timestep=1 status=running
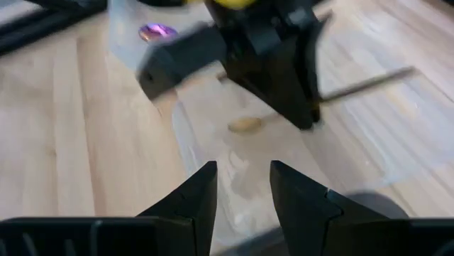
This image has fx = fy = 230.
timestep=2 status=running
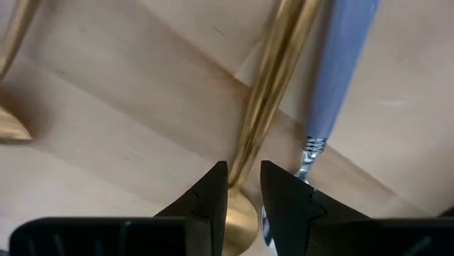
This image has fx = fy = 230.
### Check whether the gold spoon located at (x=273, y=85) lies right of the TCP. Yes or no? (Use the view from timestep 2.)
yes

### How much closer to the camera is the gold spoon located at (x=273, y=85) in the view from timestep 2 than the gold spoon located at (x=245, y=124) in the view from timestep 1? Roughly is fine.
19 centimeters

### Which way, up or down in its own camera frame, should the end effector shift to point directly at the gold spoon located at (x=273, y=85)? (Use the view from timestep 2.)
up

